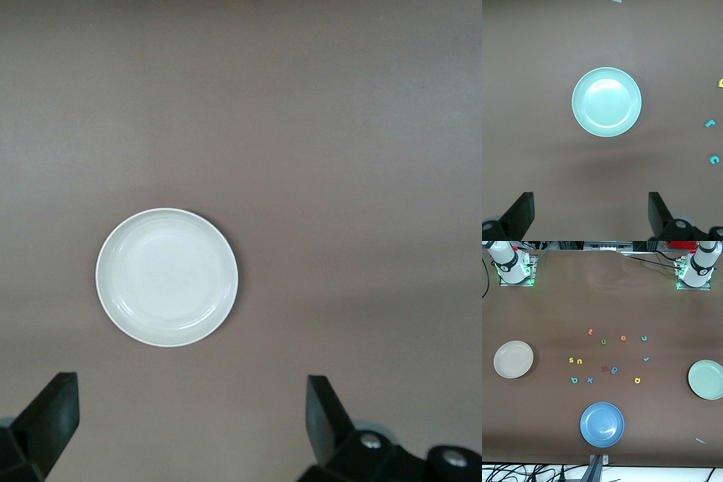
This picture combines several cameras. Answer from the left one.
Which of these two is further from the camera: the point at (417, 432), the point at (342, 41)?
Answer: the point at (417, 432)
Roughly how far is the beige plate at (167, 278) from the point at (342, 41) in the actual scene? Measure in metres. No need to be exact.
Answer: 0.40 metres
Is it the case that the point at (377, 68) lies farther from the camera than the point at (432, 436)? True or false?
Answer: false
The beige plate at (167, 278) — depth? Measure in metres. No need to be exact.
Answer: 0.56 metres
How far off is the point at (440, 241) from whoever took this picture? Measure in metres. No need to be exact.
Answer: 0.56 metres
